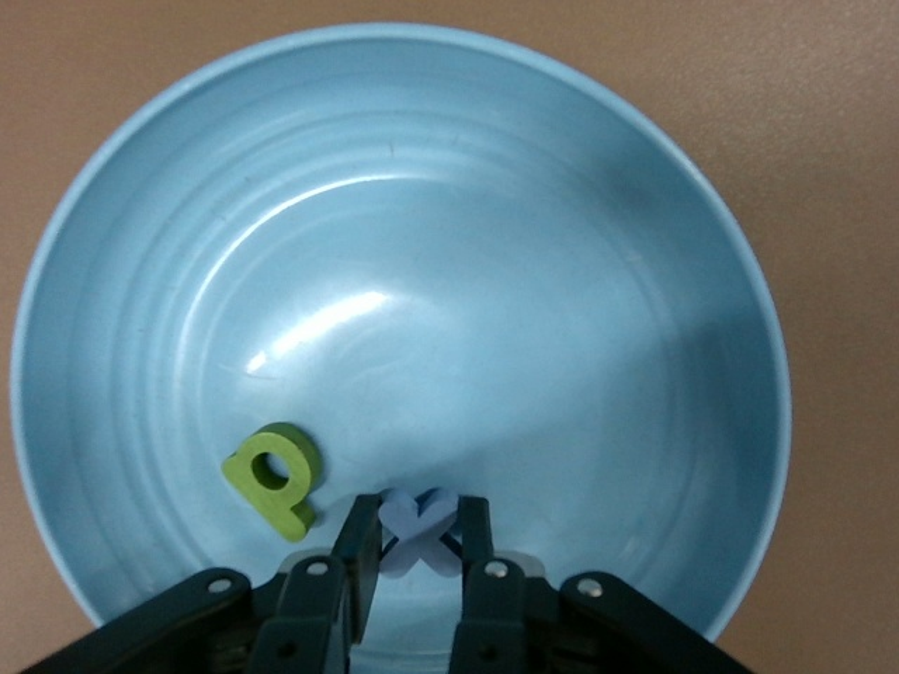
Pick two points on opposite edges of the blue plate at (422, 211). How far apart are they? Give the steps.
Physical size ≈ 18.9 cm
Opposite edges: (19, 317), (781, 338)
Size in pixels = √((781 − 19)² + (338 − 317)²) = 762 px
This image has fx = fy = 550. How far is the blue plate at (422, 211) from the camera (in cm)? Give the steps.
Depth = focal length × physical size ÷ size in pixels = 550 × 18.9 ÷ 762 = 13.6 cm
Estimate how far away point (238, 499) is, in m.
0.17
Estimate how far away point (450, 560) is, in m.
0.16
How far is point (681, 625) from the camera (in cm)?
9.9
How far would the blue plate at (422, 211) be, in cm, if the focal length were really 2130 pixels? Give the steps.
Depth = focal length × physical size ÷ size in pixels = 2130 × 18.9 ÷ 762 = 52.8 cm
